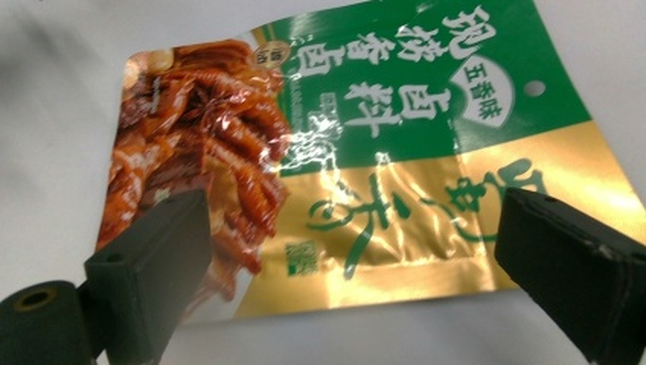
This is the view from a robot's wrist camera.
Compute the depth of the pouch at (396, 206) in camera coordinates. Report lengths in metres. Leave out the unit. 0.140
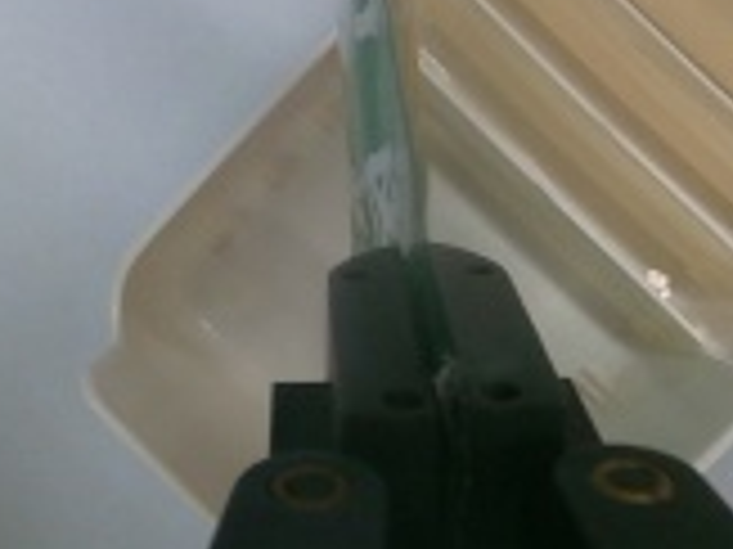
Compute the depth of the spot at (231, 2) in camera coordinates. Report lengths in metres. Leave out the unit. 0.324
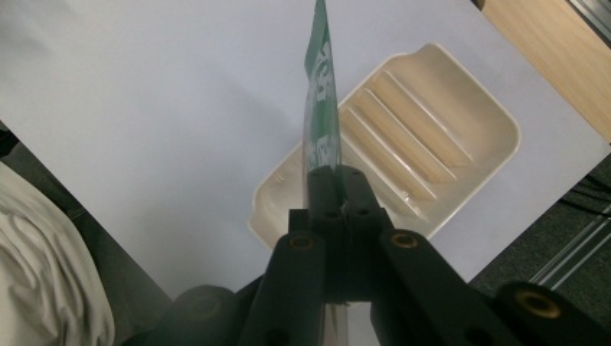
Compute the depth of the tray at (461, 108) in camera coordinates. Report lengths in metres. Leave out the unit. 0.313
